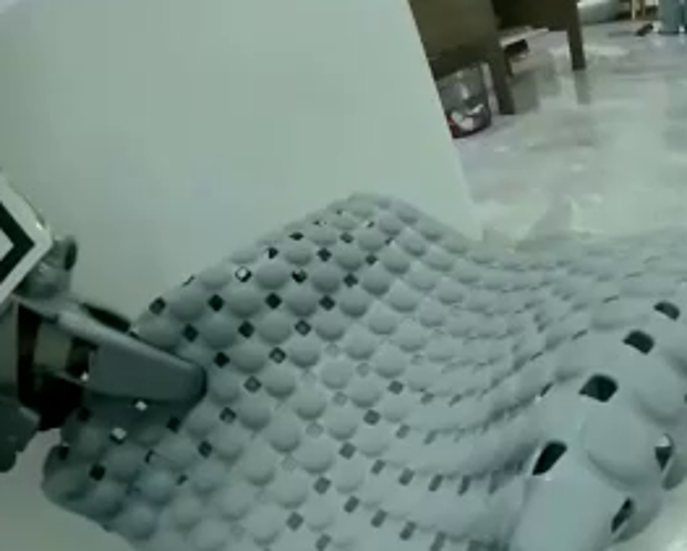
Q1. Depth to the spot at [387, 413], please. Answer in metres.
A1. 0.252 m

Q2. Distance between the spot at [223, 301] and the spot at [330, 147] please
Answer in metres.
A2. 0.281 m

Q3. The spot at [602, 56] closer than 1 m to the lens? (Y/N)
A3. N

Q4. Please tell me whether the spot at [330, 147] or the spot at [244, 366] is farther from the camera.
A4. The spot at [330, 147]

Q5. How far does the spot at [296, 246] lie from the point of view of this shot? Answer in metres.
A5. 0.331 m

